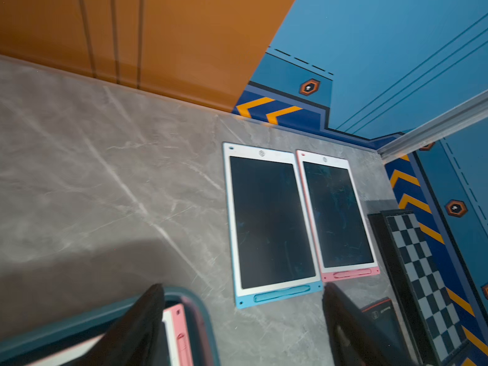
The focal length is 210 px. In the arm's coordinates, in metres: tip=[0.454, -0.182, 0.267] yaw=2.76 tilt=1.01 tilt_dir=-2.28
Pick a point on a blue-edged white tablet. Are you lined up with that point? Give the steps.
Blue-edged white tablet: at (273, 253)
Going straight down, the gripper lands at: (163, 290)
Gap right in the picture: about 0.188 m
Gap up in the picture: about 0.058 m
Picture right, in the arm's axes = (cos(yaw), sin(yaw)) = (cos(2.76), sin(2.76)) = (-0.928, 0.372)
Picture up, in the arm's axes = (-sin(yaw), cos(yaw)) = (-0.372, -0.928)
Move = gap right * picture right + gap up * picture up = 0.188 * (-0.928, 0.372) + 0.058 * (-0.372, -0.928) = (-0.196, 0.016) m
Target = tip + move = (0.454, -0.182) + (-0.196, 0.016) = (0.258, -0.166) m
Distance to move = sqrt((-0.196)^2 + 0.016^2) = 0.197 m
Lined up (within 0.02 m)? 0.197 >= 0.02, so no
